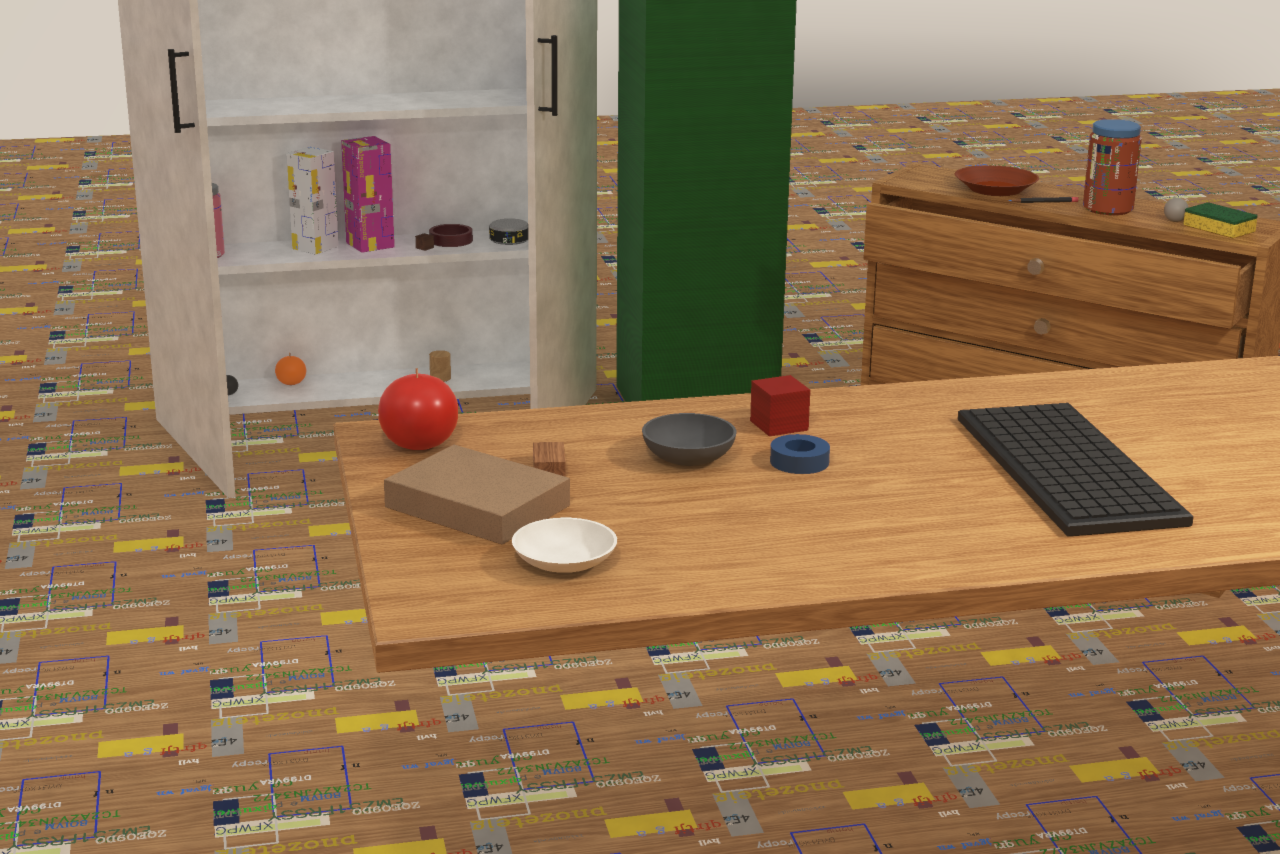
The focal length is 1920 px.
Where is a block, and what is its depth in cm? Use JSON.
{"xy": [780, 405], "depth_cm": 205.7}
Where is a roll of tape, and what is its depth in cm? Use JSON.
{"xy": [800, 454], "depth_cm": 197.3}
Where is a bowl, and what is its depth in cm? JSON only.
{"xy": [689, 438], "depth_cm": 203.8}
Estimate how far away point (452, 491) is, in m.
1.850
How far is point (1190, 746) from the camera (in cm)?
282.3
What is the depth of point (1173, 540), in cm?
183.7
